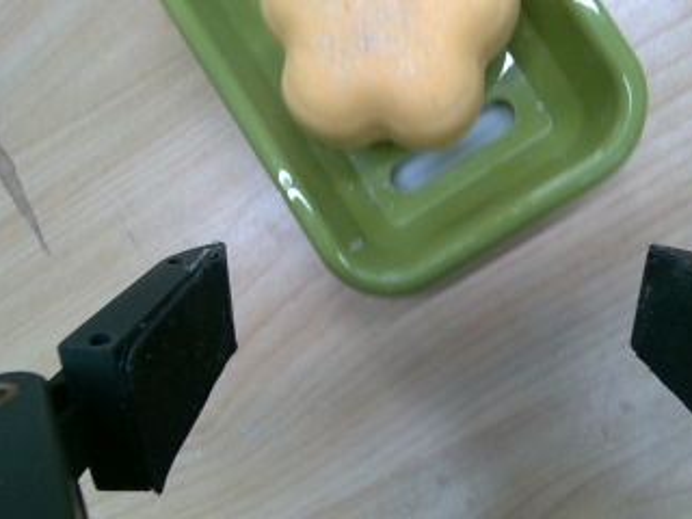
The orange flower-shaped soap near x=392, y=65 has a depth from the camera of 4 inches.
The depth of pixel x=349, y=368 exceeds that of pixel x=621, y=336 by 1 inch.
Pixel x=533, y=245 is at a depth of 6 inches.
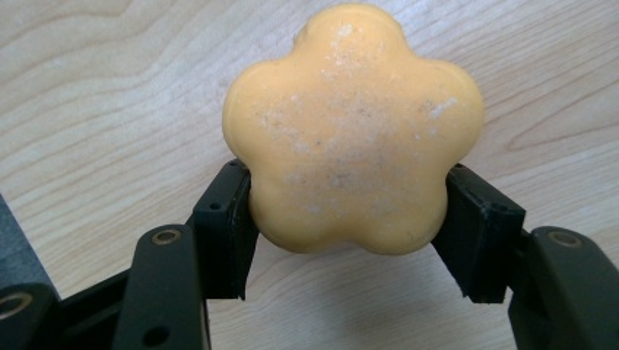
The soap near x=351, y=131 has a depth from the camera of 3 inches.
The depth of pixel x=516, y=143 exceeds that of pixel x=327, y=72 by 2 inches.
Pixel x=356, y=301 is at a depth of 5 inches.
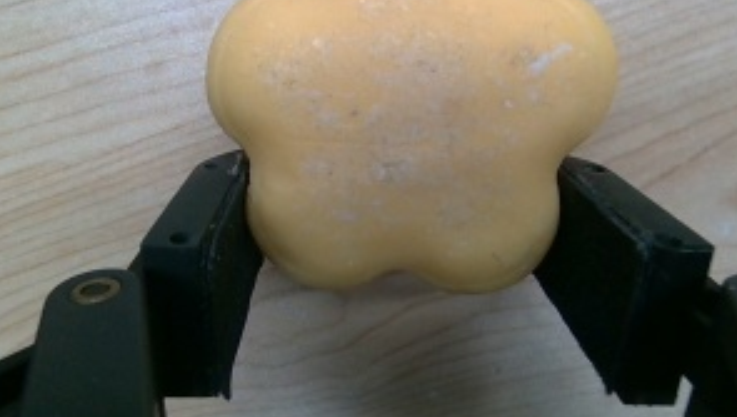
The wooden table near x=1, y=36 has a depth from the camera of 4 inches.
The depth of pixel x=106, y=41 exceeds that of pixel x=93, y=385 by 2 inches.
The orange flower-shaped soap near x=410, y=98 is at a depth of 3 inches.
